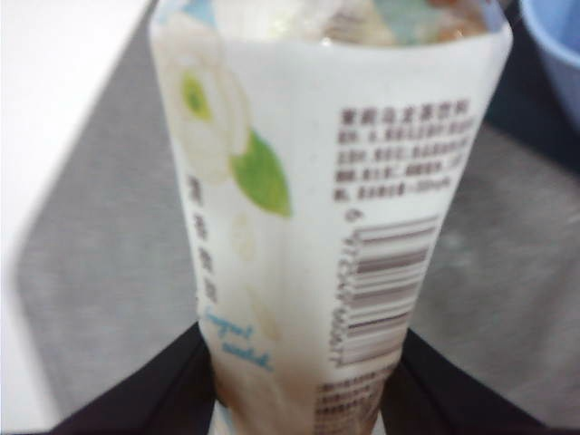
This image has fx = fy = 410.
[INFO] sensor-to-pale bottle at pixel (331, 213) distance (cm): 6
[INFO] depth order the spot at (503, 216) vs the spot at (37, 131) - farther: spot at (37, 131)
[INFO] the spot at (231, 105) depth (cm): 6
[INFO] depth reading for the spot at (128, 284) (cm): 45
[INFO] depth diff the spot at (98, 158) - the spot at (273, 314) (cm): 46
[INFO] depth of the spot at (518, 298) (cm): 24
